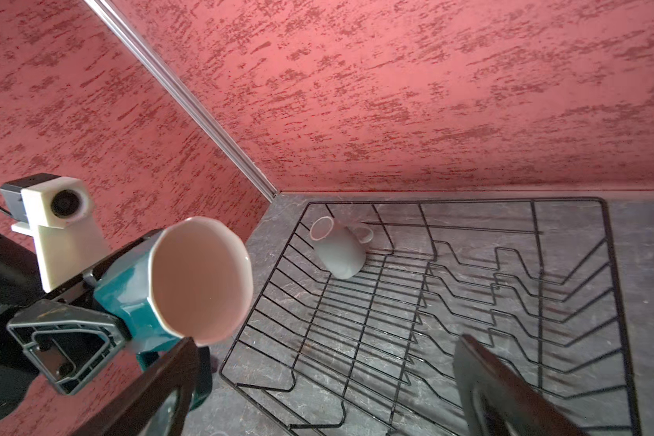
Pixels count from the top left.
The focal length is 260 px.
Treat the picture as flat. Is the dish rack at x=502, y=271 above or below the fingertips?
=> above
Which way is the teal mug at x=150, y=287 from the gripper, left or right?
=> left
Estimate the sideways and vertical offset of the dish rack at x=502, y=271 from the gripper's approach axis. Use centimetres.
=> right 27.6 centimetres, down 17.8 centimetres
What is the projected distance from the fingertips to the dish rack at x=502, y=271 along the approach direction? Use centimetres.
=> 24.6 centimetres
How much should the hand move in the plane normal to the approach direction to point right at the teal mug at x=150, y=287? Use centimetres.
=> left 9.8 centimetres, down 2.4 centimetres
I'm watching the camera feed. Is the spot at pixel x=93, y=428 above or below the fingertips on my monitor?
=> below
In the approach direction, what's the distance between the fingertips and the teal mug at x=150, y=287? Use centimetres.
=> 5.6 centimetres
